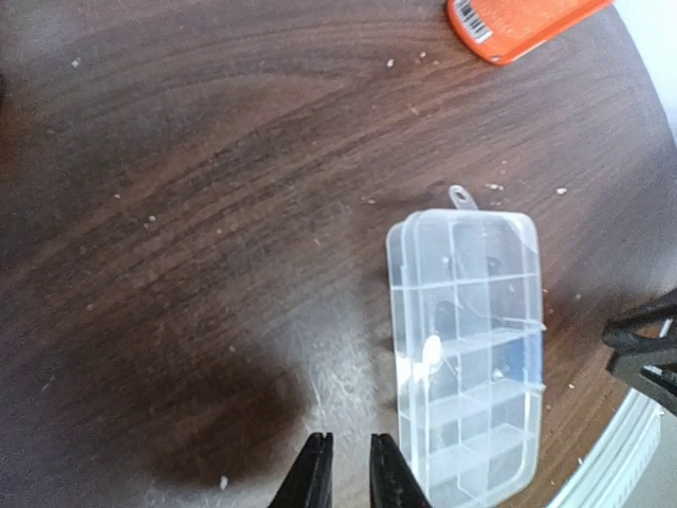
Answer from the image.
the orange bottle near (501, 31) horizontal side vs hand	Right
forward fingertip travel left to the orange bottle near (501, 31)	11.4cm
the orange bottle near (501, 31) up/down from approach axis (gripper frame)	Up 13.5cm
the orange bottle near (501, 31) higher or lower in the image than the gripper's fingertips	Higher
